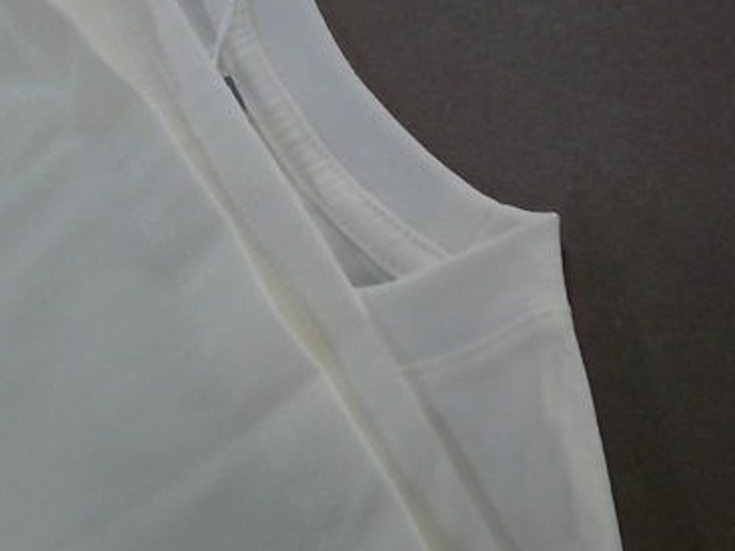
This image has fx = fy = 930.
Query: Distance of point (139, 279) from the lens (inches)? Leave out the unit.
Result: 9.0
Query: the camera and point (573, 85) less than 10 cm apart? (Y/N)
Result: N
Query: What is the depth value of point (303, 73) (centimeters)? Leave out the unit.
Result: 24.1
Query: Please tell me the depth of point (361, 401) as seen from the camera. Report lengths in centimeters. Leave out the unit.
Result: 19.8
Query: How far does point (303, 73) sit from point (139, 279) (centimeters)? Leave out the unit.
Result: 6.6
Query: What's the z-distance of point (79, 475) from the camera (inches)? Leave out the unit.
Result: 8.4
